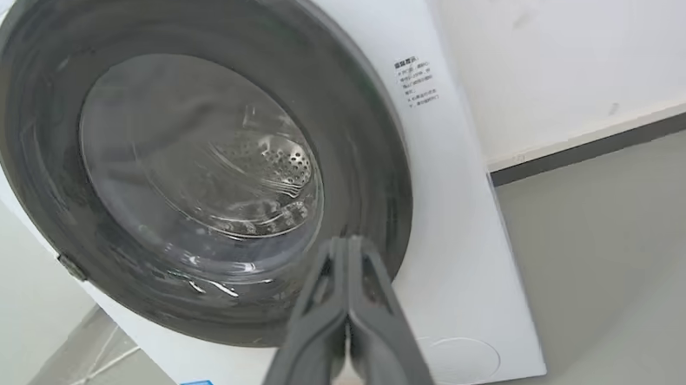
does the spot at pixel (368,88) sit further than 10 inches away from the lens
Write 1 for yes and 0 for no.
1
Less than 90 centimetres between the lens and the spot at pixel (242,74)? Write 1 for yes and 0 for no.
1
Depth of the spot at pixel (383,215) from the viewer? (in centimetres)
about 44.7 centimetres
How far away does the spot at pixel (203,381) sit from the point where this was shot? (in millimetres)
about 738 millimetres
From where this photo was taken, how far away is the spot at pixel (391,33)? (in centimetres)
about 39.9 centimetres
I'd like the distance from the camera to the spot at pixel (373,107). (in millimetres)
about 388 millimetres
